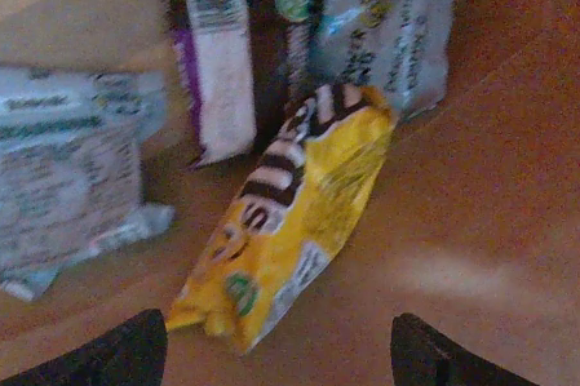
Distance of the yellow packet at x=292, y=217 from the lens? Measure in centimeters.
approx. 17.0 cm
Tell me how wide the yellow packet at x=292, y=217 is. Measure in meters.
approx. 0.041 m
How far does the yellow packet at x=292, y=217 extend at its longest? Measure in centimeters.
approx. 10.2 cm
